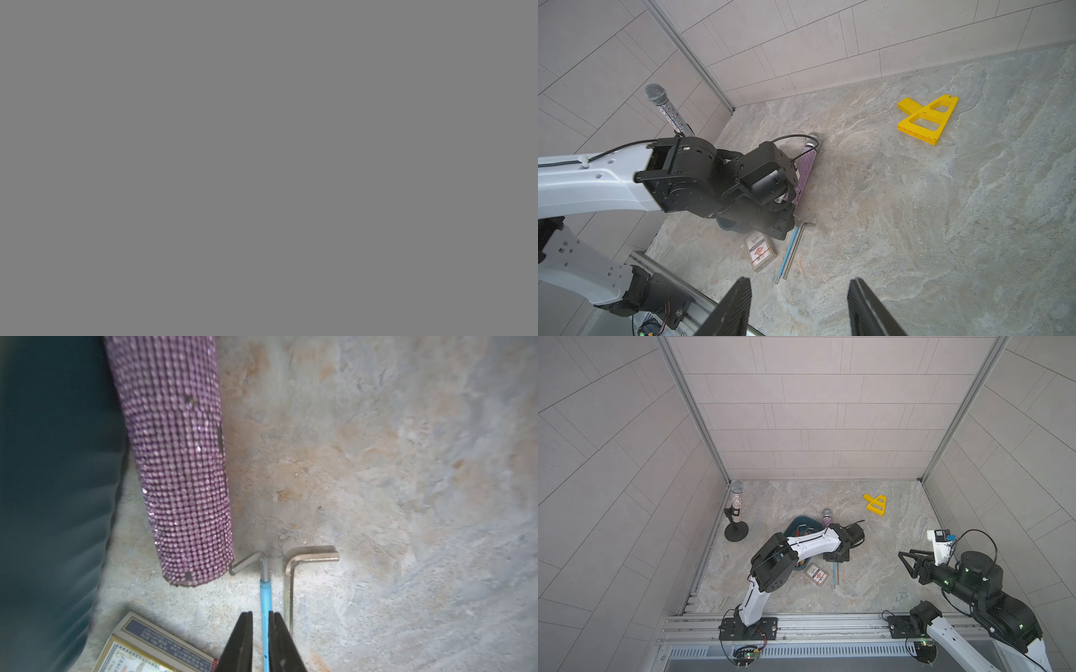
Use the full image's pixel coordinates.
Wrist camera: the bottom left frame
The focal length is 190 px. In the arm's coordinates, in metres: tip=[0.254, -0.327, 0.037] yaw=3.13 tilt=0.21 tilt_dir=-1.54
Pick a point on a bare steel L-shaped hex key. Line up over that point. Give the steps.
Bare steel L-shaped hex key: pixel (288, 590)
Going straight down, the gripper lands at: (263, 585)
Offset right in the picture ≈ 0.015 m
Offset up in the picture ≈ -0.004 m
Picture right, in the arm's axes = (cos(yaw), sin(yaw)) = (cos(3.13), sin(3.13)) = (-1.000, 0.012)
Picture up, in the arm's axes = (-sin(yaw), cos(yaw)) = (-0.012, -1.000)
Move = offset right × picture right + offset up × picture up = 0.015 × (-1.000, 0.012) + (-0.004) × (-0.012, -1.000) = (-0.015, 0.004) m
New position = tip + move = (0.254, -0.327) + (-0.015, 0.004) = (0.239, -0.323) m
Distance to move = √((-0.015)² + 0.004²) = 0.016 m
Lined up before moving (within 0.02 m)? 0.016 < 0.02, so yes
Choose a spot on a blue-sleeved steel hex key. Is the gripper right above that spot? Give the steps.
Blue-sleeved steel hex key: pixel (266, 598)
Going straight down, the gripper lands at: (263, 585)
Offset right in the picture ≈ 0.001 m
Offset up in the picture ≈ -0.008 m
Picture right, in the arm's axes = (cos(yaw), sin(yaw)) = (cos(3.13), sin(3.13)) = (-1.000, 0.012)
Picture up, in the arm's axes = (-sin(yaw), cos(yaw)) = (-0.012, -1.000)
Move = offset right × picture right + offset up × picture up = 0.001 × (-1.000, 0.012) + (-0.008) × (-0.012, -1.000) = (-0.001, 0.008) m
New position = tip + move = (0.254, -0.327) + (-0.001, 0.008) = (0.253, -0.319) m
Distance to move = √((-0.001)² + 0.008²) = 0.008 m
Lined up (within 0.02 m)? 0.008 < 0.02, so yes
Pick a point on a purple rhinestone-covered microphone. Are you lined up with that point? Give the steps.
Purple rhinestone-covered microphone: pixel (180, 466)
Going straight down, the gripper lands at: (263, 585)
Offset right in the picture ≈ -0.031 m
Offset up in the picture ≈ 0.070 m
Picture right, in the arm's axes = (cos(yaw), sin(yaw)) = (cos(3.13), sin(3.13)) = (-1.000, 0.012)
Picture up, in the arm's axes = (-sin(yaw), cos(yaw)) = (-0.012, -1.000)
Move = offset right × picture right + offset up × picture up = -0.031 × (-1.000, 0.012) + 0.070 × (-0.012, -1.000) = (0.030, -0.070) m
New position = tip + move = (0.254, -0.327) + (0.030, -0.070) = (0.284, -0.397) m
Distance to move = √(0.030² + (-0.070)²) = 0.076 m
Lined up (within 0.02 m)? 0.076 ≥ 0.02, so no
